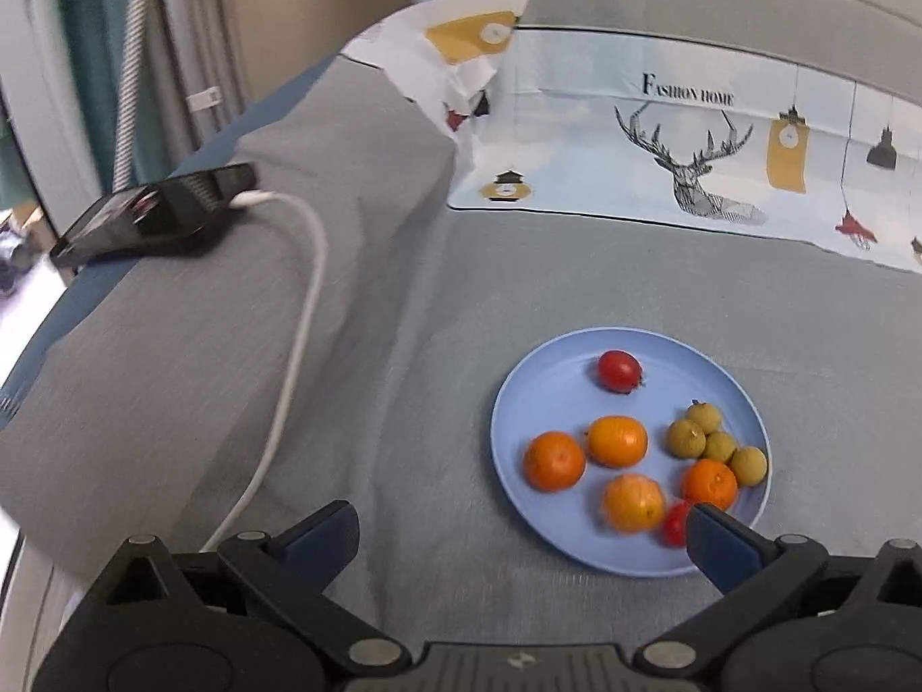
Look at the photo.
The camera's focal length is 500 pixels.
narrower than 0.077 m, the red cherry tomato located at column 620, row 374? Answer yes or no.

yes

Nearer to camera: the red cherry tomato located at column 620, row 374, or the black phone?

The black phone is closest.

Distance of the blue plate from the lens?

The camera is 0.356 m from the blue plate.

